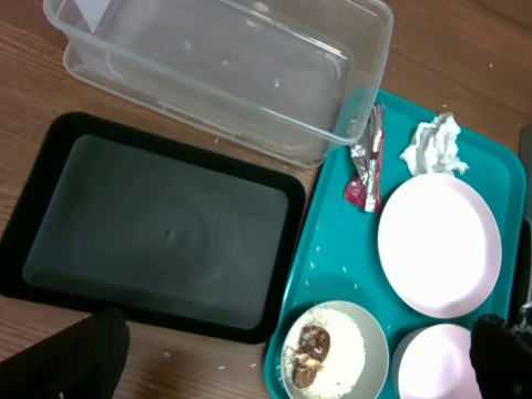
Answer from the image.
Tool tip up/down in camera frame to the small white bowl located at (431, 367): Down.
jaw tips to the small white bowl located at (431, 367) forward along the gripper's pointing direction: 23.8 centimetres.
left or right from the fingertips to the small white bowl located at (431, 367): Right.
